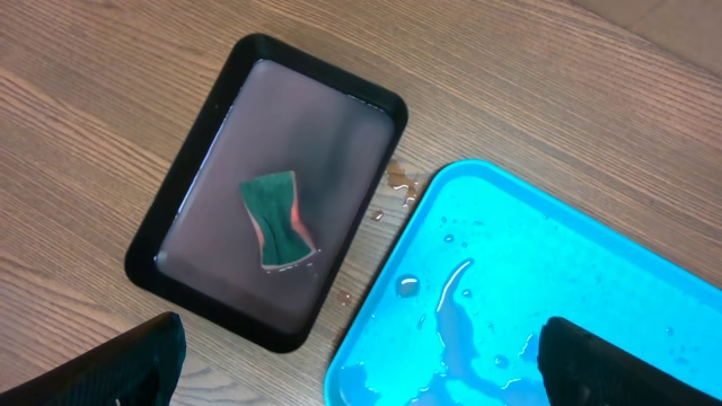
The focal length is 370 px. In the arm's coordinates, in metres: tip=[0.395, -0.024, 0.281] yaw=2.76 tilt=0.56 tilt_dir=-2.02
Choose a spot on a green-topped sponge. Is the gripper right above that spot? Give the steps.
Green-topped sponge: pixel (269, 192)
Going straight down, the gripper lands at: (349, 264)
Gap right in the picture: about -0.078 m
Gap up in the picture: about 0.071 m
Picture right, in the arm's axes = (cos(yaw), sin(yaw)) = (cos(2.76), sin(2.76)) = (-0.928, 0.372)
Picture up, in the arm's axes = (-sin(yaw), cos(yaw)) = (-0.372, -0.928)
Move = gap right * picture right + gap up * picture up = -0.078 * (-0.928, 0.372) + 0.071 * (-0.372, -0.928) = (0.046, -0.095) m
Target = tip + move = (0.395, -0.024) + (0.046, -0.095) = (0.441, -0.119) m
Length of the move = sqrt(0.046^2 + (-0.095)^2) = 0.106 m
Lined up (within 0.02 m)? 0.106 >= 0.02, so no
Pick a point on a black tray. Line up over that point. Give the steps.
Black tray: pixel (256, 49)
Going straight down, the gripper lands at: (349, 264)
Gap right in the picture: about -0.099 m
Gap up in the picture: about 0.223 m
Picture right, in the arm's axes = (cos(yaw), sin(yaw)) = (cos(2.76), sin(2.76)) = (-0.928, 0.372)
Picture up, in the arm's axes = (-sin(yaw), cos(yaw)) = (-0.372, -0.928)
Move = gap right * picture right + gap up * picture up = -0.099 * (-0.928, 0.372) + 0.223 * (-0.372, -0.928) = (0.009, -0.244) m
Target = tip + move = (0.395, -0.024) + (0.009, -0.244) = (0.404, -0.268) m
Length of the move = sqrt(0.009^2 + (-0.244)^2) = 0.244 m
Lined up before the move (within 0.02 m)? 0.244 >= 0.02, so no
